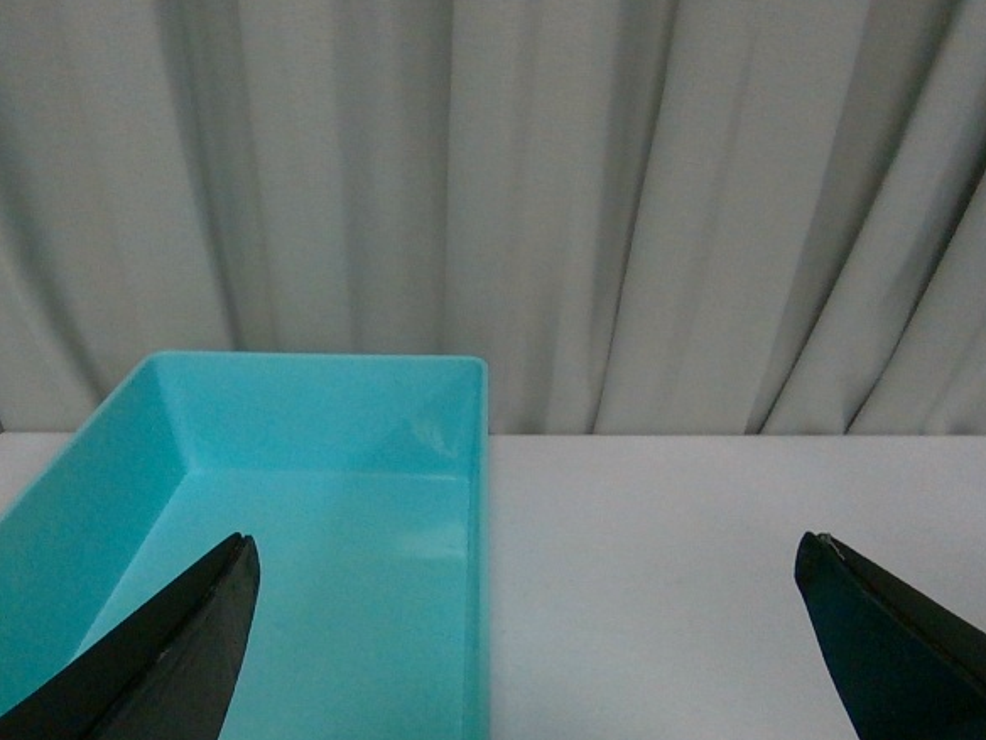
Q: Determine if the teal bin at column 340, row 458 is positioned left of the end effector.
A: yes
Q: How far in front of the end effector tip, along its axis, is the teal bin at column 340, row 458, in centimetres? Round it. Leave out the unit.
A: 34
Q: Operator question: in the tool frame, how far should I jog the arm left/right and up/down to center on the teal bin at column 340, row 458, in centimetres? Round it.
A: left: 10 / down: 23
